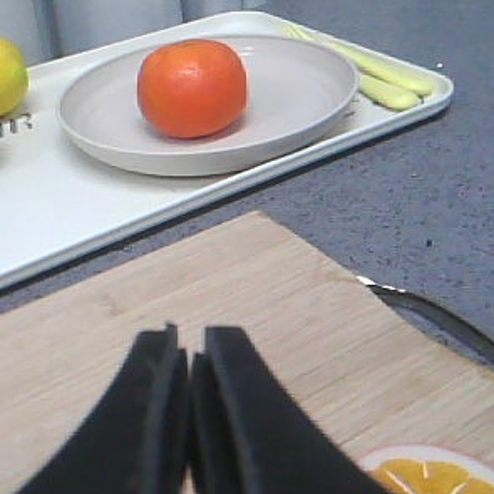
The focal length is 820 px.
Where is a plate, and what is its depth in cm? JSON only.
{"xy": [300, 84], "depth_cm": 59.5}
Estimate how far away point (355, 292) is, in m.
0.355
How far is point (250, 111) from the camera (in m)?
0.560
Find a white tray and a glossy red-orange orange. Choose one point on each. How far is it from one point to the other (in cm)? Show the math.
White tray: at (44, 203), depth ≈ 47.8 cm
Glossy red-orange orange: at (193, 81), depth ≈ 48.7 cm
Offset in the image plane ≈ 11.3 cm
Depth offset = 48.7 - 47.8 = 0.9 cm
Total distance = sqrt(offset in the image plane^2 + depth offset^2) = sqrt(11.3^2 + 0.9^2) = 11.3 cm
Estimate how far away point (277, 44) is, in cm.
63.4
